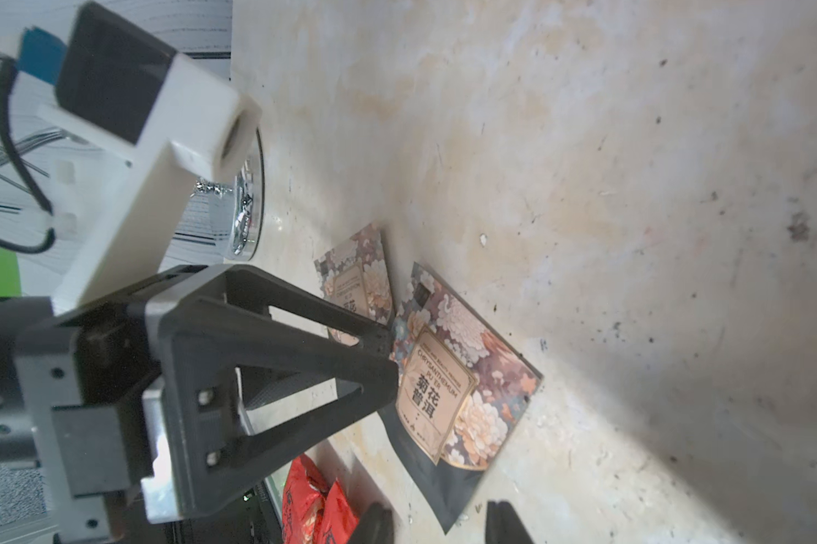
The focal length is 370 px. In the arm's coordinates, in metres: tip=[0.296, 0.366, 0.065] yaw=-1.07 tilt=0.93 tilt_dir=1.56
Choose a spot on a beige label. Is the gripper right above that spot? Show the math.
Beige label: at (438, 382)
Where the gripper would land: (554, 451)
Error right in the image ≈ -0.061 m
Error up in the image ≈ 0.009 m
Image right, in the arm's axes = (cos(yaw), sin(yaw)) = (cos(-1.07), sin(-1.07)) = (0.480, -0.877)
Image up, in the arm's axes = (-sin(yaw), cos(yaw)) = (0.877, 0.480)
Move = error right · image right + error up · image up = -0.061 · (0.480, -0.877) + 0.009 · (0.877, 0.480) = (-0.021, 0.058) m
Goal = tip + move = (0.296, 0.366) + (-0.021, 0.058) = (0.275, 0.424) m
Length of the move = √((-0.021)² + 0.058²) = 0.062 m
Lined up (within 0.02 m)? 0.062 ≥ 0.02, so no
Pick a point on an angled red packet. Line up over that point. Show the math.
Angled red packet: at (339, 519)
Where the gripper would land: (554, 451)
Error right in the image ≈ -0.135 m
Error up in the image ≈ -0.081 m
Image right, in the arm's axes = (cos(yaw), sin(yaw)) = (cos(-1.07), sin(-1.07)) = (0.480, -0.877)
Image up, in the arm's axes = (-sin(yaw), cos(yaw)) = (0.877, 0.480)
Move = error right · image right + error up · image up = -0.135 · (0.480, -0.877) + (-0.081) · (0.877, 0.480) = (-0.136, 0.080) m
Goal = tip + move = (0.296, 0.366) + (-0.136, 0.080) = (0.160, 0.446) m
Length of the move = √((-0.136)² + 0.080²) = 0.158 m
Lined up before the move (within 0.02 m)? 0.158 ≥ 0.02, so no
